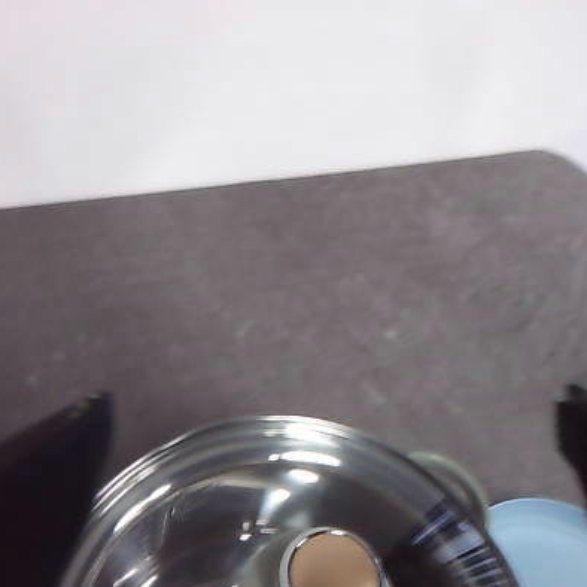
- TCP to the lid along tool axis: 0.207 m
- the lid lateral displacement from the jaws: 0.045 m to the left
- Cam-frame gripper up/down to face the lid: Down
